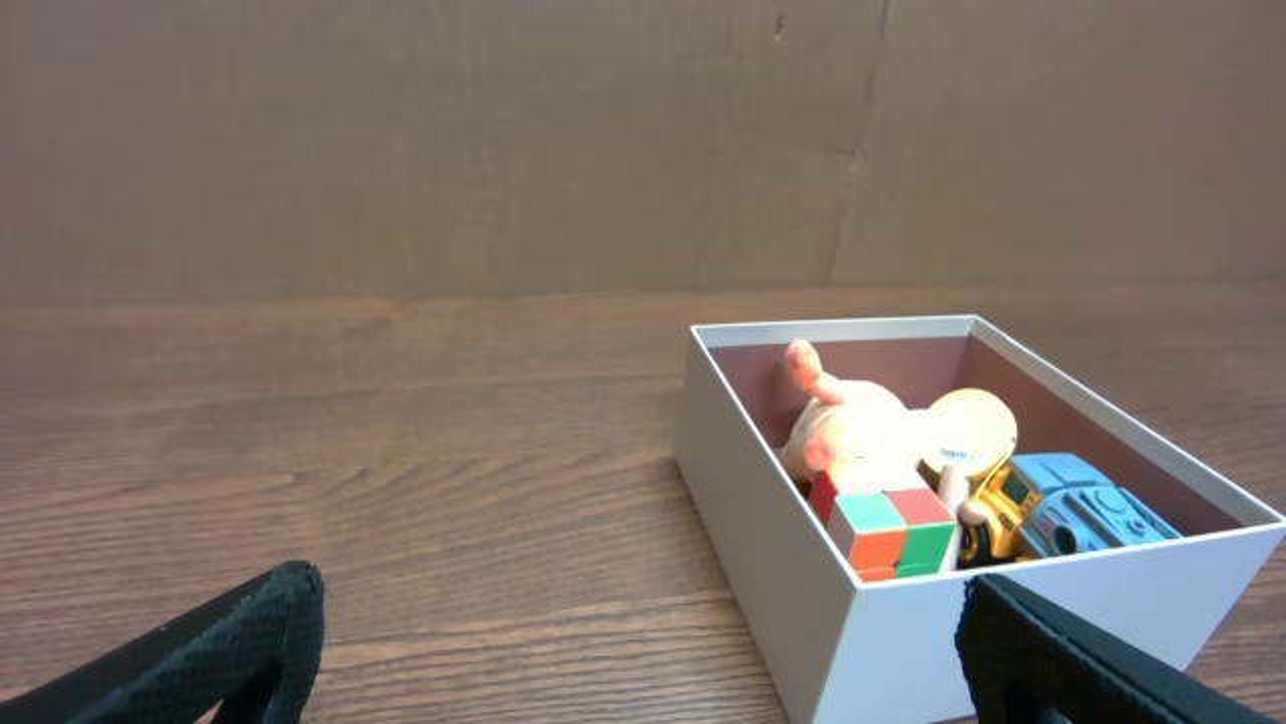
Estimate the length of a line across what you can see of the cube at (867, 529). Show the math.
Physical size ~ 3.4 cm
Edge pixels: (867, 495), (867, 570)
Apparent size = 570 - 495 = 75 px
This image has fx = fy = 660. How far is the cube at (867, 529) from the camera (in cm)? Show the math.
Depth = focal length * physical size / apparent size = 660 * 3.4 / 75 = 29.9 cm
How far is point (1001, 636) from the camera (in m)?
0.085
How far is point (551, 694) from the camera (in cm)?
26.4
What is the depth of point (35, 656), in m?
0.261
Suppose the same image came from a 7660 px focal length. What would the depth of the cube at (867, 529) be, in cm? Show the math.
Depth = focal length * physical size / apparent size = 7660 * 3.4 / 75 = 347.3 cm
